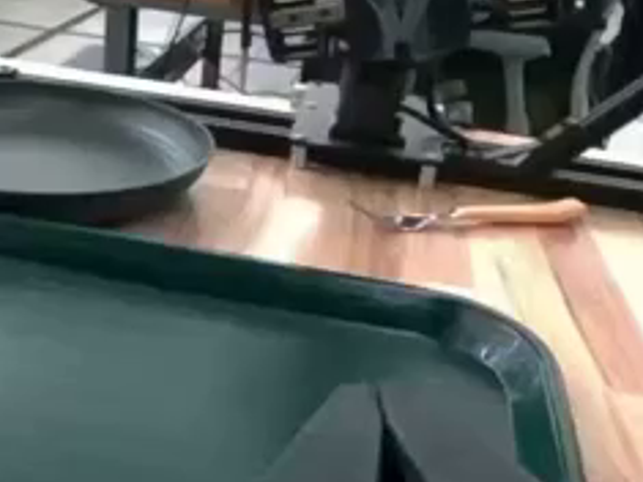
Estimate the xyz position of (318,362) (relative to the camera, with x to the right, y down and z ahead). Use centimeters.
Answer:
(-0.2, 6.2, 44.9)

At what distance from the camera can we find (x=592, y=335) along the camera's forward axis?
520 mm

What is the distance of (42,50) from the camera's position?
3.99m

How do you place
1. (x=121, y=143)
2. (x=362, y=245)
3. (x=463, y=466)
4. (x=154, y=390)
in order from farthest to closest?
1. (x=121, y=143)
2. (x=362, y=245)
3. (x=154, y=390)
4. (x=463, y=466)

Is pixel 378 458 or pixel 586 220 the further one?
pixel 586 220

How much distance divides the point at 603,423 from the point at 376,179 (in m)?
0.34

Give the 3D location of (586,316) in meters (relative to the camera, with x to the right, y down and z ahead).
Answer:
(0.162, 0.046, 0.543)

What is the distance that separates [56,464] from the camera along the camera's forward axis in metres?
0.35

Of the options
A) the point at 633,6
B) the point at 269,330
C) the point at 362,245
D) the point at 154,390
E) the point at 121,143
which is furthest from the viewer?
the point at 633,6

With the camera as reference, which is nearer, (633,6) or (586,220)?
(586,220)

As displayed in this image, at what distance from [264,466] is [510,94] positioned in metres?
1.69

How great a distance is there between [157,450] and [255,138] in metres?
0.42

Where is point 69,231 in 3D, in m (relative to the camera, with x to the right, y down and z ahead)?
(-0.144, -0.005, 0.503)

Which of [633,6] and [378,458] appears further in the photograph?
[633,6]

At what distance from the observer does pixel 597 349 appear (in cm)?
50.7

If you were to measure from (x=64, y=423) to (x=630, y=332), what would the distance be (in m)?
0.34

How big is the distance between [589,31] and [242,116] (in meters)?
1.31

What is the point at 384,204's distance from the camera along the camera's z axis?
2.209 ft

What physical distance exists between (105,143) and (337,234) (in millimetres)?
215

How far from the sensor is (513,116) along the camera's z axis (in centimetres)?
193.9

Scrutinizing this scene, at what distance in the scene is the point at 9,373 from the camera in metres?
0.40

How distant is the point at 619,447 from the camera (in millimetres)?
418

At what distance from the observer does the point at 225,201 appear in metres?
0.64
